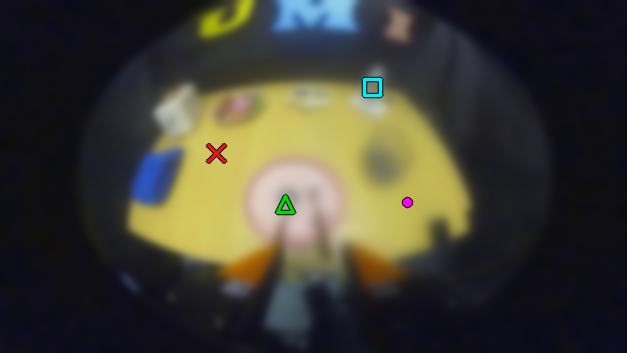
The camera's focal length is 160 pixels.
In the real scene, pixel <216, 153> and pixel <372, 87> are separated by 57.6 cm, point to point.
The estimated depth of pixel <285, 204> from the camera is 34.0 cm.
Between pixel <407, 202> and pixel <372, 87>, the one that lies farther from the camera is pixel <372, 87>.
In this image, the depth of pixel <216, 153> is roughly 41.1 cm.
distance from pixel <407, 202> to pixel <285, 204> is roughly 30.5 cm
